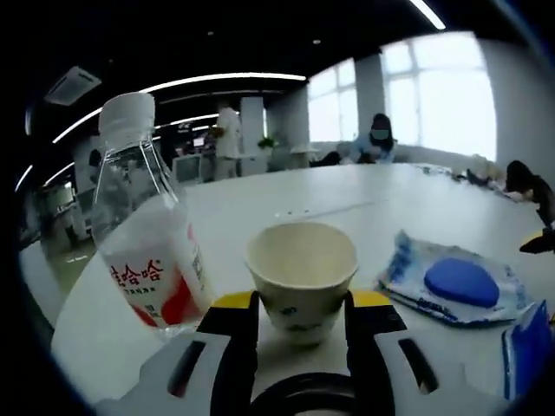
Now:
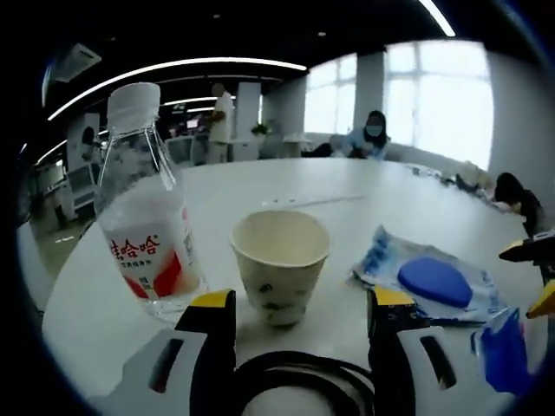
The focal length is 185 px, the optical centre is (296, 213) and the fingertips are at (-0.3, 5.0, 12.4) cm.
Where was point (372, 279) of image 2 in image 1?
[398, 287]
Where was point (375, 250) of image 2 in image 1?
[400, 257]
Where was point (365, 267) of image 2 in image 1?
[390, 275]
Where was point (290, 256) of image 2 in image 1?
[313, 270]
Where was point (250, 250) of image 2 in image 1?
[267, 268]
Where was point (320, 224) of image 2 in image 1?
[343, 234]
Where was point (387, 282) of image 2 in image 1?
[414, 289]
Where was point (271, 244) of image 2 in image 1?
[291, 260]
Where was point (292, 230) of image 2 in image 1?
[312, 242]
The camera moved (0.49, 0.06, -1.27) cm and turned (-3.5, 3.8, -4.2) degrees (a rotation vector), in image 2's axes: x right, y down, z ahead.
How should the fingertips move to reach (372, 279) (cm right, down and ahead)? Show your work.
Match in image 1: (398, 287)
Lens distortion: too large to triangulate
Depth by eye ≈ 17.6 cm
Right of the camera ≈ 8.1 cm
Down from the camera ≈ 7.0 cm
From the fingertips = (right, down, depth) - fingertips = (8.1, 7.0, 17.6) - (-0.3, 5.0, 12.4) = (8.4, 2.0, 5.2) cm
If I closed now, would that point be between the fingertips? no
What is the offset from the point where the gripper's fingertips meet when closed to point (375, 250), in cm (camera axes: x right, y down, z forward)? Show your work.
Match in image 1: (400, 257)
Lens distortion: too large to triangulate
Depth by eye ≈ 20.6 cm
Right of the camera ≈ 9.7 cm
Down from the camera ≈ 4.5 cm
From the fingertips = (right, down, depth) - fingertips = (9.7, 4.5, 20.6) - (-0.3, 5.0, 12.4) = (10.0, -0.5, 8.2) cm
If I closed now, would that point be between the fingertips? no
